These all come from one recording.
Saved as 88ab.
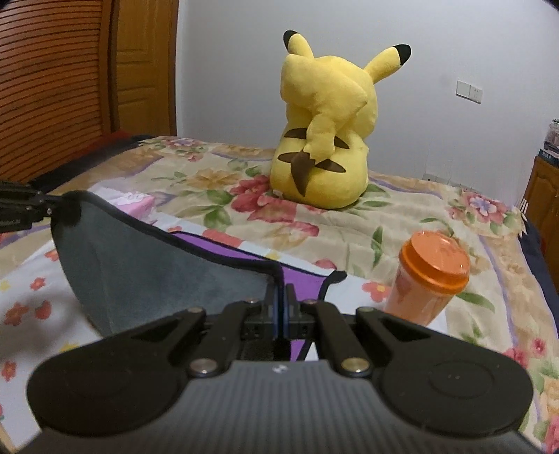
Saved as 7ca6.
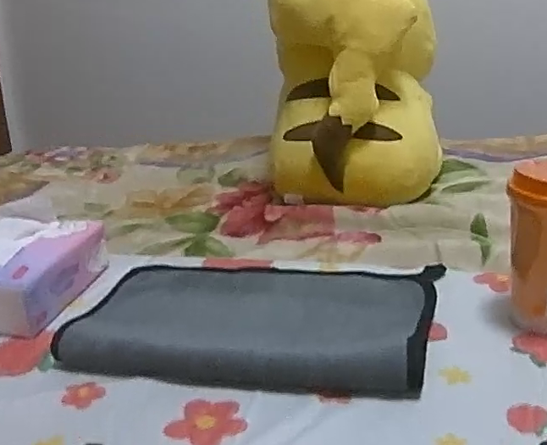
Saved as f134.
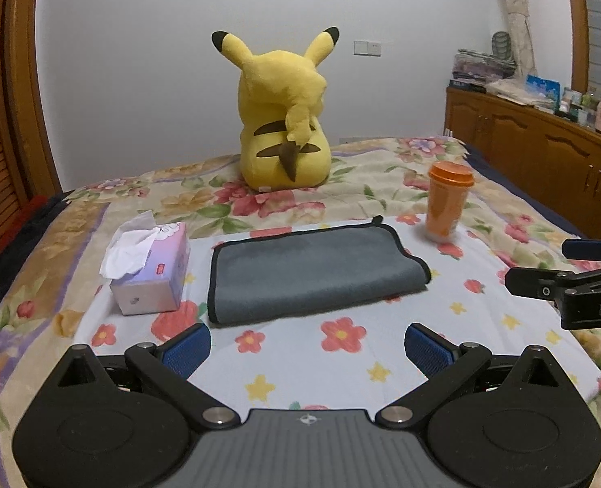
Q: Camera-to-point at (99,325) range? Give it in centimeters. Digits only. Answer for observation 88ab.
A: 21.7
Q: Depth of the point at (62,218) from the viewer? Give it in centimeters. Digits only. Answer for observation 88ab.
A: 18.4
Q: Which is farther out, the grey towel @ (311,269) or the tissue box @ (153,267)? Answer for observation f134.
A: grey towel
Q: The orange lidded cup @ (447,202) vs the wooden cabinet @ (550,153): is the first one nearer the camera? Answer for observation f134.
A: yes
